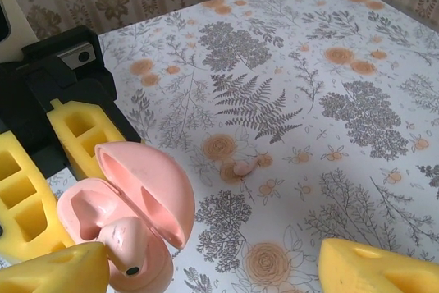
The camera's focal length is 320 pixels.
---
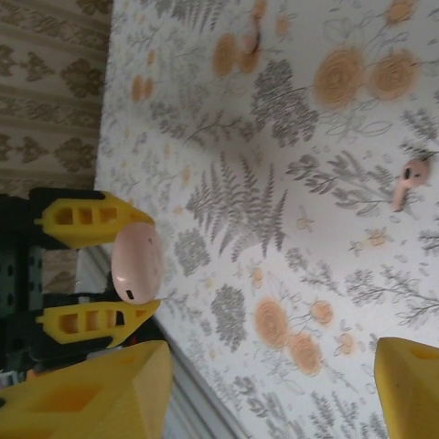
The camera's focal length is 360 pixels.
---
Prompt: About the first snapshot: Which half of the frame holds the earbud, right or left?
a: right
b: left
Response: b

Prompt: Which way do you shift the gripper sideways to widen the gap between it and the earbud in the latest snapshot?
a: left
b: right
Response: a

